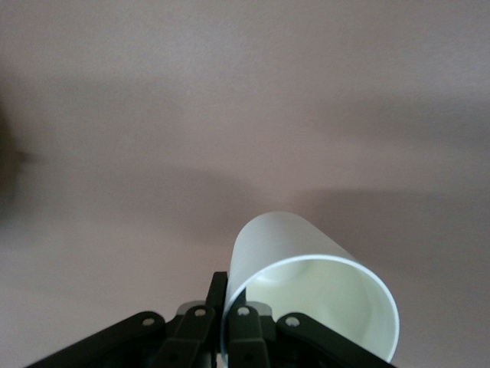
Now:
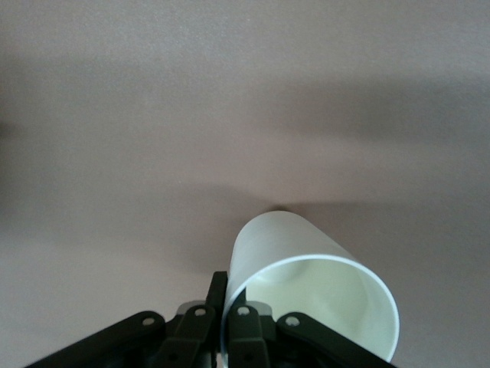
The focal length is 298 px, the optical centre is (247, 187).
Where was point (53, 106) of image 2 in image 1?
[63, 142]
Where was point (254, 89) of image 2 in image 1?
[194, 134]
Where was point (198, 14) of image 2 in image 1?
[157, 87]
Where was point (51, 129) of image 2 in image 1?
[62, 158]
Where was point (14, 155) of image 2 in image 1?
[36, 175]
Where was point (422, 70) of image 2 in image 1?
[299, 124]
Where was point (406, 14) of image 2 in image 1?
[285, 90]
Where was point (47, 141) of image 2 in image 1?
[59, 166]
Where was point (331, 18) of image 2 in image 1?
[239, 91]
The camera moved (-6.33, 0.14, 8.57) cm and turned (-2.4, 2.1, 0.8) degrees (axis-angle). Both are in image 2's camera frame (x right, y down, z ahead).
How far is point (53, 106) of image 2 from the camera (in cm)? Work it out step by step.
In image 1: (63, 142)
Lens distortion: small
With the camera's turn undone = (63, 142) rotated by (2.4, -2.1, -0.8) degrees = (45, 131)
Shift in y = 131 − 106 = 25 px
Pixels from centre = 131 − 187 = -56 px
Depth = (focal length × move down − pixels from centre × move ahead) ÷ shift = (298 × 0.14 − (-56) × 8.57) ÷ 25 = (41.72 − (-479.92)) ÷ 25 = 521.64 ÷ 25 = 20.9 cm
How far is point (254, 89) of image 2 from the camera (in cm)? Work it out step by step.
In image 1: (194, 134)
Lens distortion: small
With the camera's turn undone = (194, 134) rotated by (2.4, -2.1, -0.8) degrees = (181, 121)
Shift in x = 181 − 254 = -73 px
Pixels from centre = 181 − 247 = -66 px
Depth = (focal length × move right − pixels from centre × move ahead) ÷ shift = (298 × (-6.33) − (-66) × 8.57) ÷ (-73) = (-1886.34 − (-565.62)) ÷ (-73) = -1320.72 ÷ (-73) = 18.1 cm
